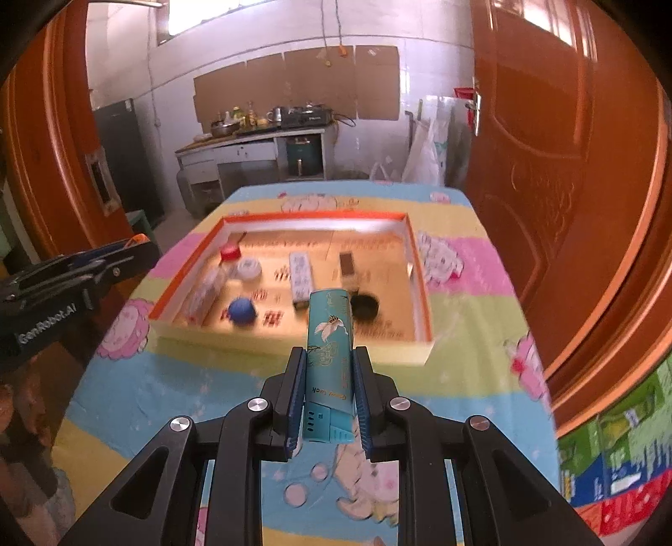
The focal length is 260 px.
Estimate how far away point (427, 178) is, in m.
1.30
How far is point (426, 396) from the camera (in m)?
0.20
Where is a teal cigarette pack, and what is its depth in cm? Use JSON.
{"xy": [327, 410], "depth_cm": 10.3}
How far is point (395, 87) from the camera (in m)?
1.50
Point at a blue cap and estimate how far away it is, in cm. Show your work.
Position in the image: (241, 310)
Endpoints: (235, 299), (248, 324)
Size in the image = √((248 - 235)² + (324 - 299)²) = 28 px
Real size ≈ 3.1 cm
Depth = focal length × real size / size in the image = 260 × 3.1 / 28 = 28.8 cm
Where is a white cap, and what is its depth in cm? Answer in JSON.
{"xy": [248, 268], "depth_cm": 30.9}
